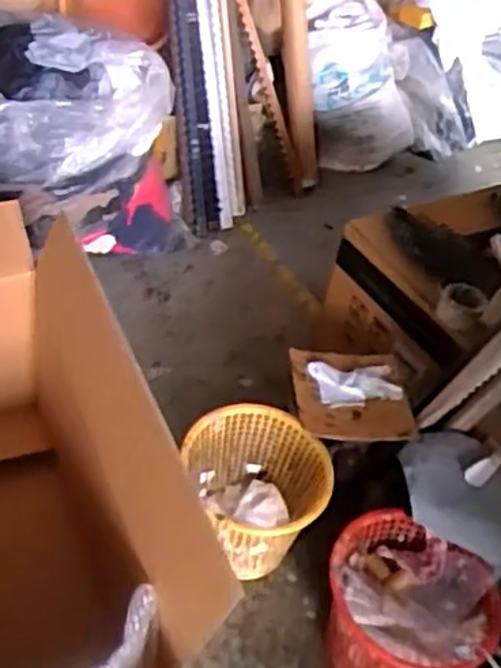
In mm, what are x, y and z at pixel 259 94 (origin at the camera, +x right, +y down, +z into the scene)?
(27, -715, 2281)

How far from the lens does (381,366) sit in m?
1.60

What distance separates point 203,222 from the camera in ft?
7.22

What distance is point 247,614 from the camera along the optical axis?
1510 mm

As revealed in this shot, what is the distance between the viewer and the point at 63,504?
1492mm

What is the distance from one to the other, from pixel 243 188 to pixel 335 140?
418 millimetres

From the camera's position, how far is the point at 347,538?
1.36m

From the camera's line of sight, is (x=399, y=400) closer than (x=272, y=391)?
Yes

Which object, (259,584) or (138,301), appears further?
(138,301)

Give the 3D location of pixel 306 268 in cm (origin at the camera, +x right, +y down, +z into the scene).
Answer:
(16.7, -20.0, 235.9)

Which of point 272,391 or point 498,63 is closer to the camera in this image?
point 272,391

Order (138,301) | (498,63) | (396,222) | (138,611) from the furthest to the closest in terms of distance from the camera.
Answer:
(498,63), (138,301), (396,222), (138,611)

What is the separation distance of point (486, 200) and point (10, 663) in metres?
1.38

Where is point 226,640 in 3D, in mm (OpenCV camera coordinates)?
(-47, 553, 1474)

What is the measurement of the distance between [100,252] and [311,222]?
26.56 inches

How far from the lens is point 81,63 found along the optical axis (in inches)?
70.18

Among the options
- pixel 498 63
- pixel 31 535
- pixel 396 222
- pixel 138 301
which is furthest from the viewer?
pixel 498 63

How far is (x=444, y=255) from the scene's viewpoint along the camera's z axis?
1.63 m

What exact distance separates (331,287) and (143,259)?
0.58m

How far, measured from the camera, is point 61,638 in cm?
138.8

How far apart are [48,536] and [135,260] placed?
840 mm

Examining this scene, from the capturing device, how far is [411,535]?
1.42 meters

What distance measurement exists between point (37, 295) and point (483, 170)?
1723 millimetres
